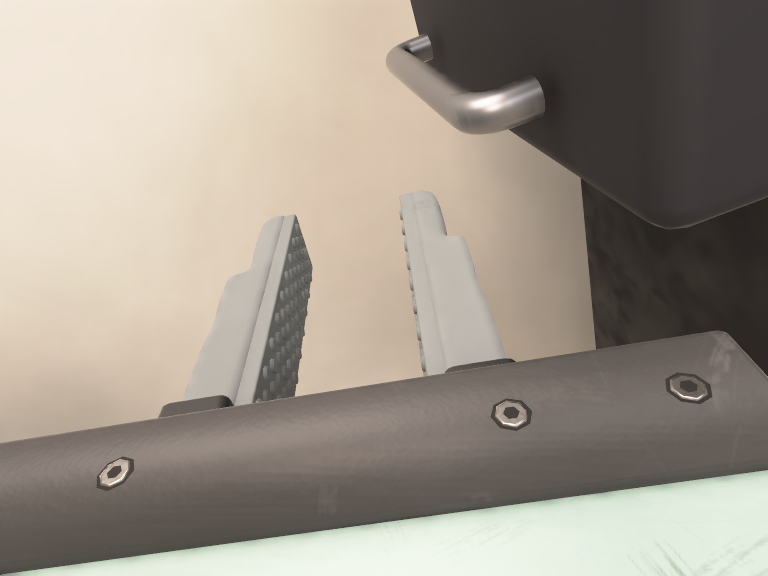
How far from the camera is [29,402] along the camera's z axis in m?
0.62

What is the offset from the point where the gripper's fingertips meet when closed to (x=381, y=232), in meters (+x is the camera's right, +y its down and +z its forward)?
(0.006, -0.049, 0.434)

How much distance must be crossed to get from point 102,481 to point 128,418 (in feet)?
2.27

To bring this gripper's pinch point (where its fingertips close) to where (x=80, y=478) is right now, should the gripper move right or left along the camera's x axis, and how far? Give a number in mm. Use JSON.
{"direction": "left", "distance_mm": 30}

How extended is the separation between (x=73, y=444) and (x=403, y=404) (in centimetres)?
4.6

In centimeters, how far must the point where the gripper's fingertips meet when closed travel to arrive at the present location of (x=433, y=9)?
14.1

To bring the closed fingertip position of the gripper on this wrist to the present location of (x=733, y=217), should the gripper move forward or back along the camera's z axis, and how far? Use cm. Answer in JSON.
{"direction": "forward", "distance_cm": 9.7}

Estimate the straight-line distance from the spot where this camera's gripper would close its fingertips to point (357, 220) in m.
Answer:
0.42

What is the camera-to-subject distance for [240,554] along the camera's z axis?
0.167 feet

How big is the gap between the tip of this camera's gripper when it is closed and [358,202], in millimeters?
416

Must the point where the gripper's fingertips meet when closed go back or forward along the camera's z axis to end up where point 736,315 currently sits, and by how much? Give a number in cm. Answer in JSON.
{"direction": "forward", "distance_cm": 12.3}

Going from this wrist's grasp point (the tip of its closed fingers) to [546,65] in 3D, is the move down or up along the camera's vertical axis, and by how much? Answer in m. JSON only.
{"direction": "up", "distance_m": 0.046}

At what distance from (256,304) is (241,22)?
427mm

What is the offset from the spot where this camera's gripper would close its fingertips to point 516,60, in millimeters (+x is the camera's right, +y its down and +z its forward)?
(52, -57, 8)

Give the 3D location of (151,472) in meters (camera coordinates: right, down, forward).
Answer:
(-0.029, 0.023, 0.062)

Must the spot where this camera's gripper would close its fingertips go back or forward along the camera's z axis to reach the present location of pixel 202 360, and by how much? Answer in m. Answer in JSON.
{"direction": "back", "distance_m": 0.053}

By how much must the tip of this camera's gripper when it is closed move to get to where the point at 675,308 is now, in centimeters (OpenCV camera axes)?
(20.5, 3.1, 18.1)

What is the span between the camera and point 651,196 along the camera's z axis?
11.6cm

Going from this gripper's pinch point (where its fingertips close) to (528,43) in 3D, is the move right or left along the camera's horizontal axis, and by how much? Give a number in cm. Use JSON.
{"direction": "right", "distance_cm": 5.2}

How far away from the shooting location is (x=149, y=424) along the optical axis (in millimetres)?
69
